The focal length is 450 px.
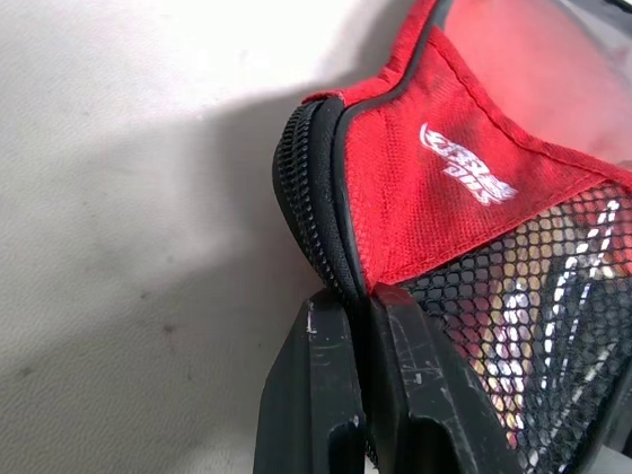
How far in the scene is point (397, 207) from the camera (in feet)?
0.376

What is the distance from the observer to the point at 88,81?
0.112m

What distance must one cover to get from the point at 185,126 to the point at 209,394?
0.228ft

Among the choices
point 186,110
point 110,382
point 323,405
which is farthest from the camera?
point 186,110

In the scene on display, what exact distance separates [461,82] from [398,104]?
33mm

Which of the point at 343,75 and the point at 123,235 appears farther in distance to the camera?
the point at 343,75

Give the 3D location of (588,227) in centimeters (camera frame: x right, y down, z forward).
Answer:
(8.4, -0.3, 13.8)

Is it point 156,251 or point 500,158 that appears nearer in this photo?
point 156,251

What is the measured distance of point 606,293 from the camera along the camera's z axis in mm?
128

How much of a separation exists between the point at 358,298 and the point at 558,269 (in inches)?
2.87

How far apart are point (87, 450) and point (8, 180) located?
0.061 metres

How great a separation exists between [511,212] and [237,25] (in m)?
0.101

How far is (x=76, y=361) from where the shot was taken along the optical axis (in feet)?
0.301

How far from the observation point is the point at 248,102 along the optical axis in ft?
0.435

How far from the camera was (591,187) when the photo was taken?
14.6 cm

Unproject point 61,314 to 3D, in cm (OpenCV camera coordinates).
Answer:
(-5.4, 1.7, 9.3)

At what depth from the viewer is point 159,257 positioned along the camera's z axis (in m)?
0.106

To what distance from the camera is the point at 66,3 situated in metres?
0.116

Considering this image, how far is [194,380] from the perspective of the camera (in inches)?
3.97

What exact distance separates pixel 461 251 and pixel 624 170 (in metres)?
0.081

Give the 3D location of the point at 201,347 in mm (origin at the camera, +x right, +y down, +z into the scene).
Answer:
(-27, 26, 104)

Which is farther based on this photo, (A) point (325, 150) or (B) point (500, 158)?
(B) point (500, 158)

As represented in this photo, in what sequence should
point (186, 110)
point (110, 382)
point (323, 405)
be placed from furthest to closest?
point (186, 110) → point (110, 382) → point (323, 405)
